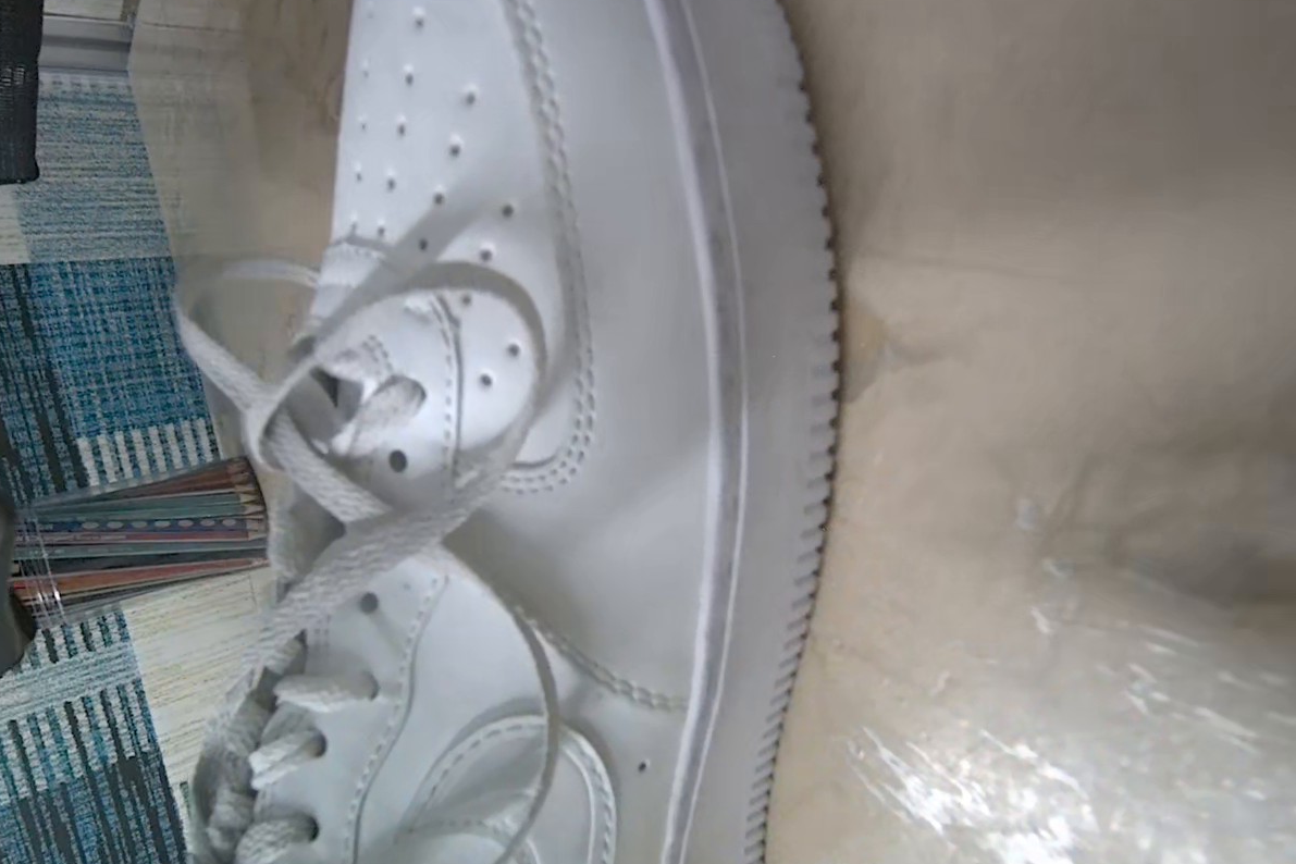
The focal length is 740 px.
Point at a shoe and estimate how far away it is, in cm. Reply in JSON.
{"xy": [544, 417], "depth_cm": 12.0}
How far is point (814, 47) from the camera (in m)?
0.122
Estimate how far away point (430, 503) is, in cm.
12.6
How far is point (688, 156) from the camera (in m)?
0.109
